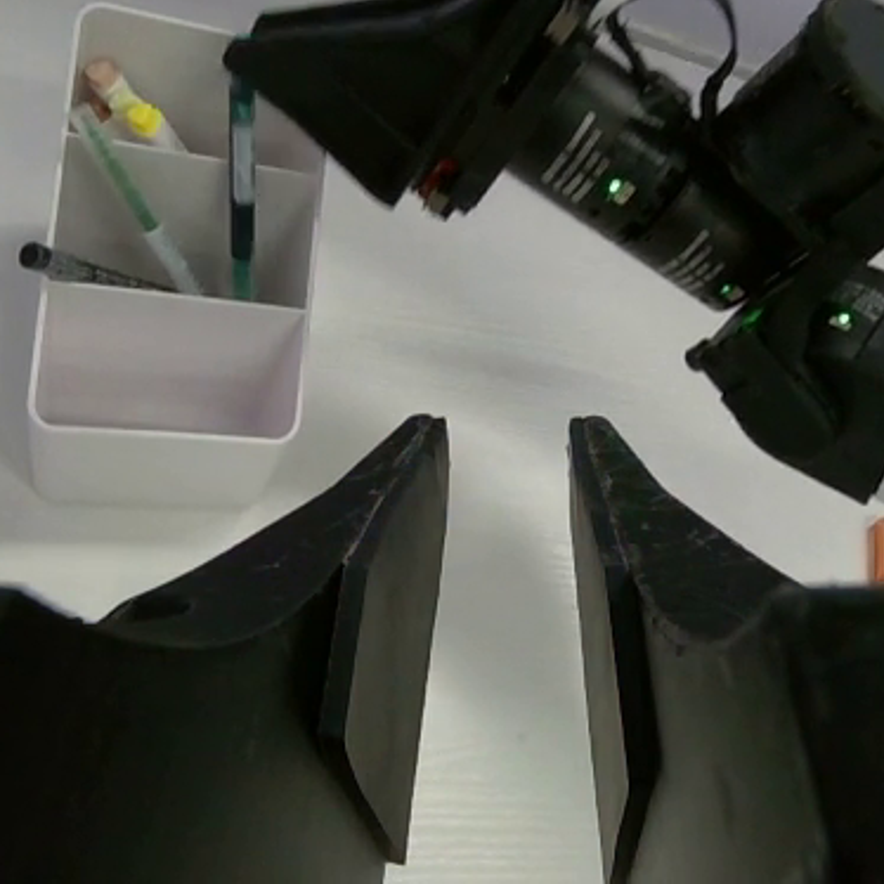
From the hand's current position, the smooth white plastic box near <164, 393> is to the left.
